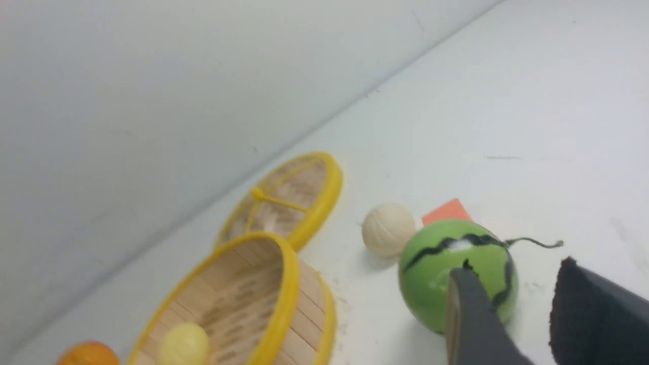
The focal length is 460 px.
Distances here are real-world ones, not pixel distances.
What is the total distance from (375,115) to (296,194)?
18.7cm

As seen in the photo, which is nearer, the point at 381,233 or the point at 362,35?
the point at 381,233

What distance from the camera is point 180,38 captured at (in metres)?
0.697

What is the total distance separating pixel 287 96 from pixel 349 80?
0.107 metres

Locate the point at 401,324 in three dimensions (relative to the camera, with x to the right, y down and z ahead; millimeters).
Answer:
(54, 107, 369)

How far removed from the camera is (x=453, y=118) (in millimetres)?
537

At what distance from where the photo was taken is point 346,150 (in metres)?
0.671

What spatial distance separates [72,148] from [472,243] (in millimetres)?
711

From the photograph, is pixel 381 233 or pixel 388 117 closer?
pixel 381 233

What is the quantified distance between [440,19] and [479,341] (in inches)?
28.55

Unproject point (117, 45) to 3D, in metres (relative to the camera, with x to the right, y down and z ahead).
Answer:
(-0.322, -0.217, 0.690)

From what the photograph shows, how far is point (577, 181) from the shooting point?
355 millimetres

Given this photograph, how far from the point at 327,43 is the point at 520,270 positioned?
1.680 ft

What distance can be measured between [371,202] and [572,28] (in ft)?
0.973

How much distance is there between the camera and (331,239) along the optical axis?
0.521m

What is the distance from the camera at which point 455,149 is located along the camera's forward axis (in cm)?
49.0

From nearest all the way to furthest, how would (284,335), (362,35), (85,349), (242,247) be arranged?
(284,335), (242,247), (85,349), (362,35)

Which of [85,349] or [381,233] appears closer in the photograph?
[381,233]

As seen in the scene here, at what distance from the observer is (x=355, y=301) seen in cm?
42.5

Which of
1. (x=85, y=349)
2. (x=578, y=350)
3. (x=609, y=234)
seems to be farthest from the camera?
(x=85, y=349)

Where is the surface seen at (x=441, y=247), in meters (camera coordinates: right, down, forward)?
(0.068, 0.035, 0.289)

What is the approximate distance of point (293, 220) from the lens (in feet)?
1.846

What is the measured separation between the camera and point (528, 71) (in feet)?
1.676
